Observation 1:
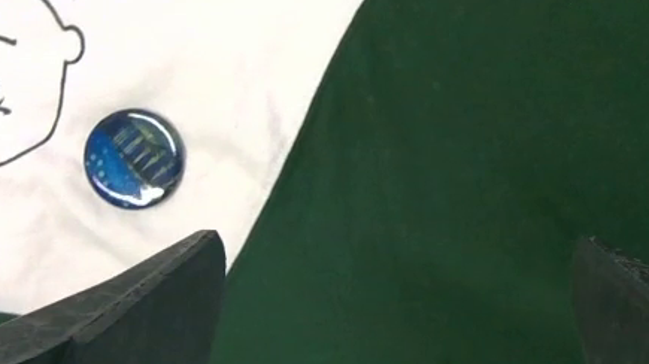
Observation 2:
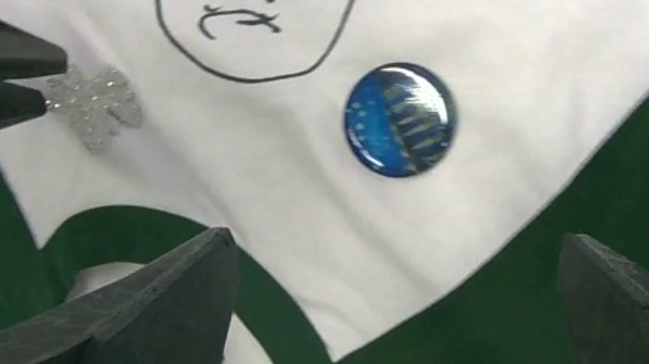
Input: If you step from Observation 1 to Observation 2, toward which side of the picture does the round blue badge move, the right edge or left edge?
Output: right edge
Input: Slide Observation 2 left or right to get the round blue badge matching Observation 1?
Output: left
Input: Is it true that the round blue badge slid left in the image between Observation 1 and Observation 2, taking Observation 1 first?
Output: no
